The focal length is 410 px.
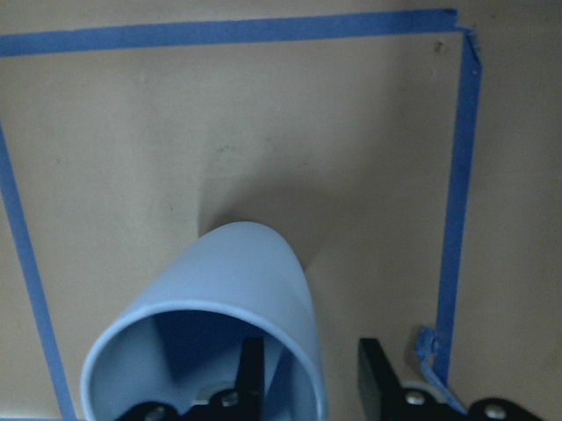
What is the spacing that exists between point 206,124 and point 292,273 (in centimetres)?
8.5

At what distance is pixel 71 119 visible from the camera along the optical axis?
0.670 ft

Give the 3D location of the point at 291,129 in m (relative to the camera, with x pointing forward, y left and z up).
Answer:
(0.200, -0.003, 0.040)

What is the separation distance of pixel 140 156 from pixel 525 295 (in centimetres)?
22.0

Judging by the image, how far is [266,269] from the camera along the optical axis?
158mm

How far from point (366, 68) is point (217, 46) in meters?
0.070

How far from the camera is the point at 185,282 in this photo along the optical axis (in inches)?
5.30

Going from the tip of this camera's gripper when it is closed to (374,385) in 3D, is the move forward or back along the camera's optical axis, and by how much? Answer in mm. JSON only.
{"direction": "back", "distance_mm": 32}

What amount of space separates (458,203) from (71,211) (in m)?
0.205

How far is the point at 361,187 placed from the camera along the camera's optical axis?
208 mm

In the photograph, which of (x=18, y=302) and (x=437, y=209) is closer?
(x=437, y=209)

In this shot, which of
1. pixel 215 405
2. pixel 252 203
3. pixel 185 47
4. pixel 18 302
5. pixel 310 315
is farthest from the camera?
pixel 18 302

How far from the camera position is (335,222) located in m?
0.214

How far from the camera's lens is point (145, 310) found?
0.401ft

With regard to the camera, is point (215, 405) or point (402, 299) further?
point (402, 299)

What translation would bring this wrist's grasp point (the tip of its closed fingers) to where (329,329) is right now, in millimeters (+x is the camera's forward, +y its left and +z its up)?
(76, -14, -11)

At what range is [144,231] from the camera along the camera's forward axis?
0.730 ft

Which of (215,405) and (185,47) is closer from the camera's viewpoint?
(215,405)

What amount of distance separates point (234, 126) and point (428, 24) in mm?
101

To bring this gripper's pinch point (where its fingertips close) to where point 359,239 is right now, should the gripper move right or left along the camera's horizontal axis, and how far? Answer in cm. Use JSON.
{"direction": "right", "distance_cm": 2.8}

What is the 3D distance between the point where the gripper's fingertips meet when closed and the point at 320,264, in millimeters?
69

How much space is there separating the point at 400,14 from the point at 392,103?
3.9cm

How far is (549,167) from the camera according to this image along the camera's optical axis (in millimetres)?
199

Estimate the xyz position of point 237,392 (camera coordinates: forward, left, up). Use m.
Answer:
(0.116, 0.014, -0.052)

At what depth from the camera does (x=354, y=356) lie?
242 mm

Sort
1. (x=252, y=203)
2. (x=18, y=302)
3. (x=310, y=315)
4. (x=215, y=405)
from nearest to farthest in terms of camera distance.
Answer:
(x=215, y=405), (x=310, y=315), (x=252, y=203), (x=18, y=302)

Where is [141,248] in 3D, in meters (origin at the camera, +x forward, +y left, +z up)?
(0.226, 0.080, -0.022)
